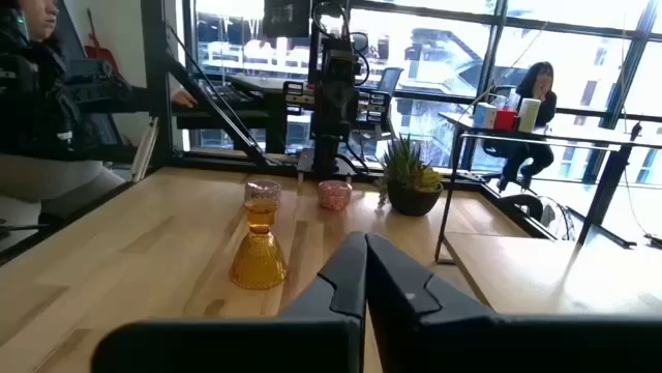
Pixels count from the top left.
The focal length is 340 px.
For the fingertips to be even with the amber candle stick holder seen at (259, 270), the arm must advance 23 cm.
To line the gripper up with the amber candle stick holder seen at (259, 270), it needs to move 10 cm left.
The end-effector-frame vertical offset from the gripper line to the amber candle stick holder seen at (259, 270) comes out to 17 cm down.
